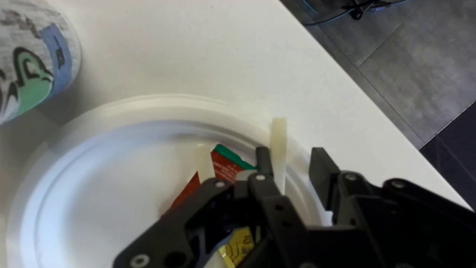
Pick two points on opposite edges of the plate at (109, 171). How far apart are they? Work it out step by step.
Real size ≈ 17.0 cm
Opposite edges: (7, 253), (219, 101)
Size in pixels = sqrt((219 - 7)^2 + (253 - 101)^2) = 261 px
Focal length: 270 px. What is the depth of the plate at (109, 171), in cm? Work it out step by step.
Distance from the camera = focal length * real size / size in pixels = 270 * 17.0 / 261 = 17.6 cm
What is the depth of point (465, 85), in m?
1.02
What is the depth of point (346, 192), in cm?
11.5
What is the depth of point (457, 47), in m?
0.98
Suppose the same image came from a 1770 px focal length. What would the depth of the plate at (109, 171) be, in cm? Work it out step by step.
Distance from the camera = focal length * real size / size in pixels = 1770 * 17.0 / 261 = 115.3 cm
